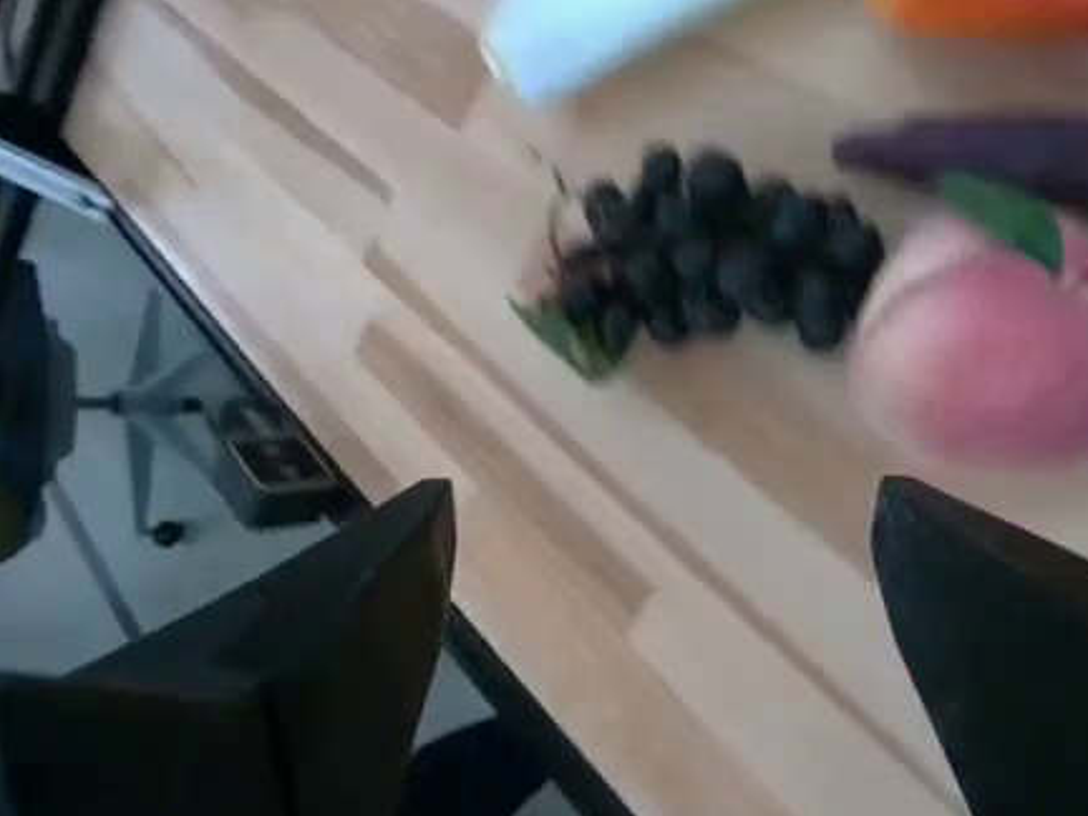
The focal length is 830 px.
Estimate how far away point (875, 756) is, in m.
0.28
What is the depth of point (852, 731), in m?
0.29
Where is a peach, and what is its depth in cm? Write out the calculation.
Pixel: (1003, 353)
Edges: (999, 464), (1003, 248)
Apparent size = sqrt((1003 - 999)^2 + (464 - 248)^2) = 216 px
Physical size ≈ 5.9 cm
Depth = focal length * physical size / apparent size = 830 * 5.9 / 216 = 22.7 cm
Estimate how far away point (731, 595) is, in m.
0.32
